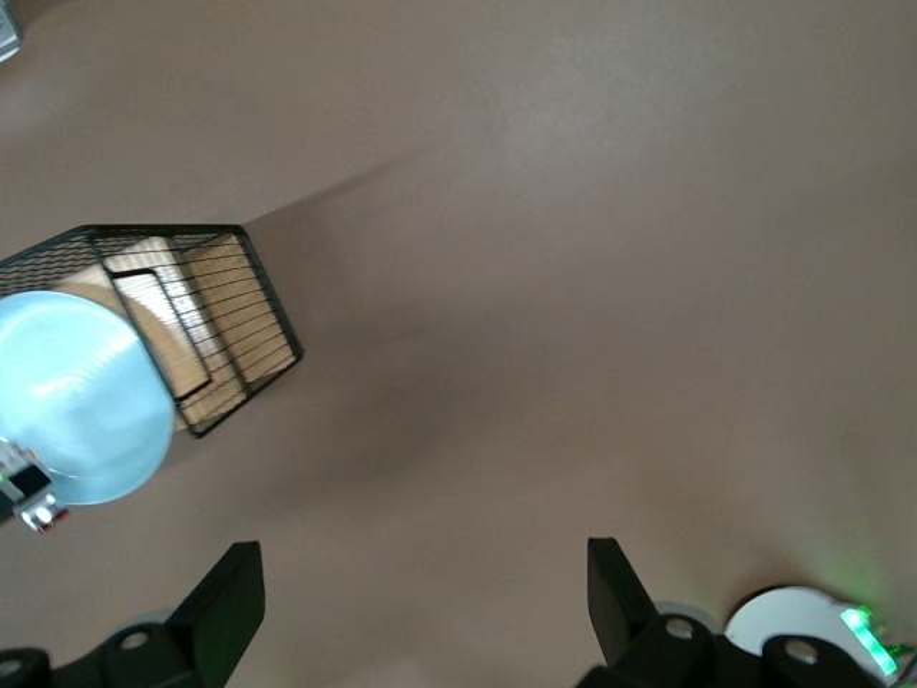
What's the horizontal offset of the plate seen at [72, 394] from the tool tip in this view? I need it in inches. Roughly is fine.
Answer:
12 inches to the left
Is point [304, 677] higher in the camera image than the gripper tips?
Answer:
no
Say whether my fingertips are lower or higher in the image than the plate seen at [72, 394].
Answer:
lower
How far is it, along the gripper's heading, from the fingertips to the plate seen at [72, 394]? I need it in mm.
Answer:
around 301 millimeters
